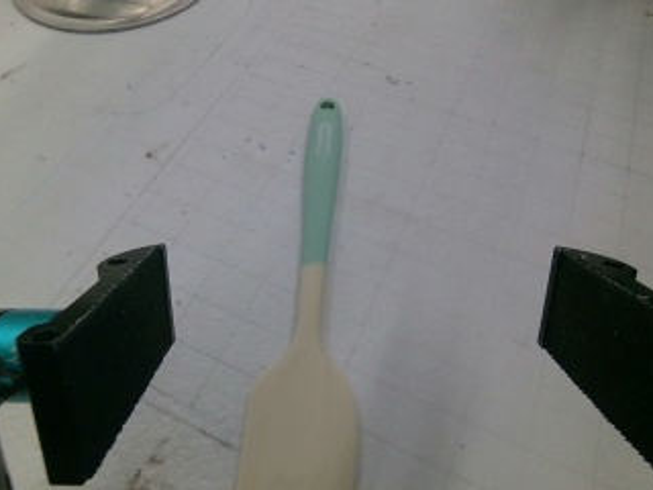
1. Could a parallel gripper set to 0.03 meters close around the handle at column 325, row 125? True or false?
True.
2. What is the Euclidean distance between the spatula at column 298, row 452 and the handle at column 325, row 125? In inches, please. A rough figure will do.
7 inches.
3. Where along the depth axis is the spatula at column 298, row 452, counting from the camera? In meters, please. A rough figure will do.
0.16 meters.
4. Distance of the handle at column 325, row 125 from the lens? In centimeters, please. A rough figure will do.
25 centimeters.
